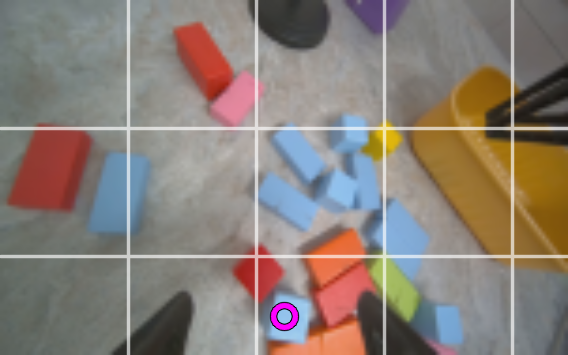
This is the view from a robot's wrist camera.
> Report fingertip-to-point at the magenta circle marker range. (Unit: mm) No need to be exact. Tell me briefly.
Roughly 67 millimeters.
